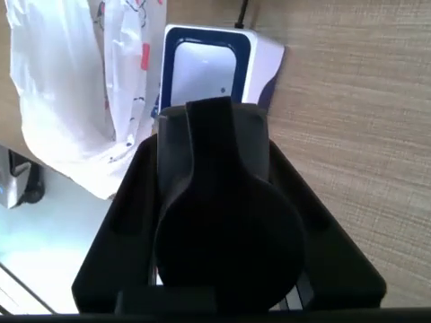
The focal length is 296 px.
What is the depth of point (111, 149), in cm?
31.3
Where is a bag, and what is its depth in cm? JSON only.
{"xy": [68, 90], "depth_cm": 42.0}
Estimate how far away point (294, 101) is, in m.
0.272
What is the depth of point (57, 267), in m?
1.894
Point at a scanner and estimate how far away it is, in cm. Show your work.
Pixel: (207, 66)
Edge pixels: (162, 66), (278, 73)
Apparent size = sqrt((278 - 162)^2 + (73 - 66)^2) = 116 px
Real size: about 10.6 cm
Distance from the camera = focal length * real size / apparent size = 296 * 10.6 / 116 = 27.0 cm
